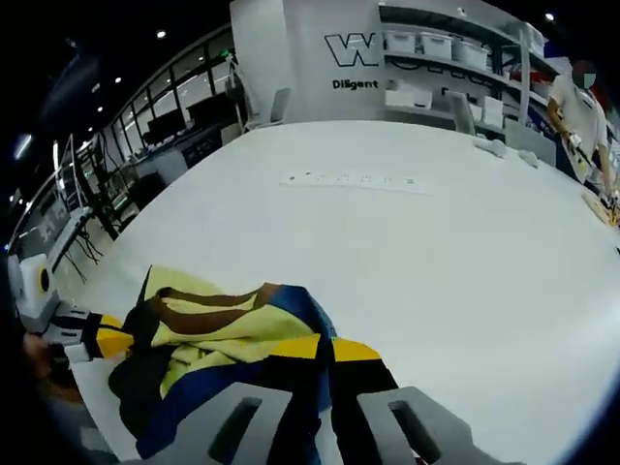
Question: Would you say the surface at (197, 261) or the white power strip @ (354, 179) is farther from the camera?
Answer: The more distant is the white power strip @ (354, 179).

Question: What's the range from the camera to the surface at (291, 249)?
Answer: It's roughly 25.0 centimetres from the lens.

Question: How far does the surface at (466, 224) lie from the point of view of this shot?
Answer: 24.6 centimetres.

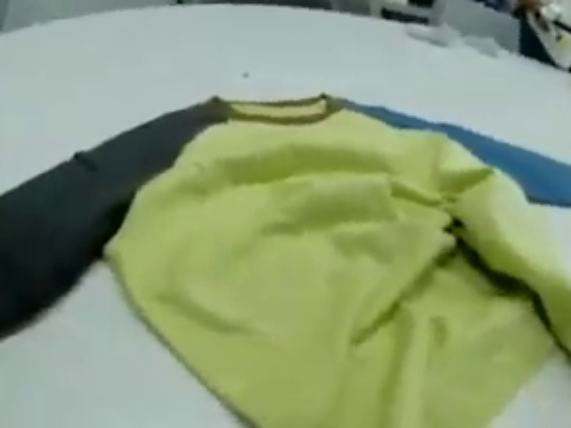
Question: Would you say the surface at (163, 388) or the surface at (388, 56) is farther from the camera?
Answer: The more distant is the surface at (388, 56).

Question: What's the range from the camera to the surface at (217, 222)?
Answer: It's roughly 24.6 centimetres from the lens.

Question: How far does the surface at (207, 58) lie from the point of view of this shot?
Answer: 52.7 centimetres.

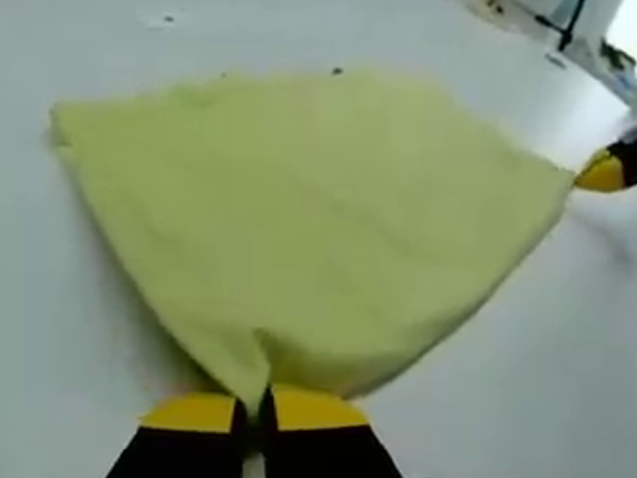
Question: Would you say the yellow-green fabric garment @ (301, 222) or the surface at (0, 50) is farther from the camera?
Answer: The more distant is the surface at (0, 50).

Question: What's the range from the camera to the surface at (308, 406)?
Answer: It's roughly 10.1 centimetres from the lens.

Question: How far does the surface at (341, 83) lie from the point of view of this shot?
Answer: 31.8 centimetres.

